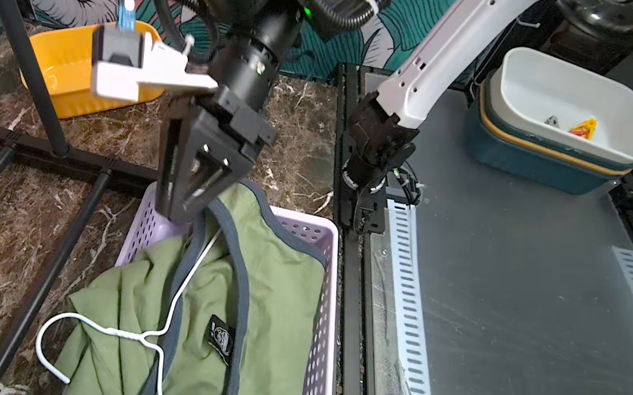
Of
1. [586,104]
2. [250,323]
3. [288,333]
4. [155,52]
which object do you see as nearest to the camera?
[155,52]

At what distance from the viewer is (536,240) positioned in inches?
27.10

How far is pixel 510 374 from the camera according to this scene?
1.765 feet

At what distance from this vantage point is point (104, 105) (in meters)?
0.588

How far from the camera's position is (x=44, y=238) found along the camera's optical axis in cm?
44.5

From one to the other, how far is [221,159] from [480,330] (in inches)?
18.01

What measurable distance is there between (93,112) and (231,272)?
427mm

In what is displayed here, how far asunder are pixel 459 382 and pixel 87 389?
0.444 meters

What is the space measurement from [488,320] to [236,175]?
45.3 centimetres

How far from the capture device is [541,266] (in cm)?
65.9

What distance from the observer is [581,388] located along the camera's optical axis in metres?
0.556

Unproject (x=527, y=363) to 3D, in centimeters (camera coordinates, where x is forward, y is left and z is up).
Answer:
(55.4, -27.2, -20.9)

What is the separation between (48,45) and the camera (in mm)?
586

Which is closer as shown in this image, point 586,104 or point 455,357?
point 455,357

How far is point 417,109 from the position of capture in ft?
1.659

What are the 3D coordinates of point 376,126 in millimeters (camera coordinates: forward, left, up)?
(537, -75, 92)

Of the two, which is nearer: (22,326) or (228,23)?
(228,23)

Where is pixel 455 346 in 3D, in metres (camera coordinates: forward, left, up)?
(0.537, -0.178, -0.189)

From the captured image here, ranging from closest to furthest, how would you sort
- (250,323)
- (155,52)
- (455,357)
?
(155,52) → (250,323) → (455,357)

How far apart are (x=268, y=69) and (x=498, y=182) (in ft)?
1.889

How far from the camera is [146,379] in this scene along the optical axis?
1.027 feet

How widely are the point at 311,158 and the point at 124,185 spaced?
0.325 metres

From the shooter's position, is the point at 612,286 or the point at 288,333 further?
the point at 612,286
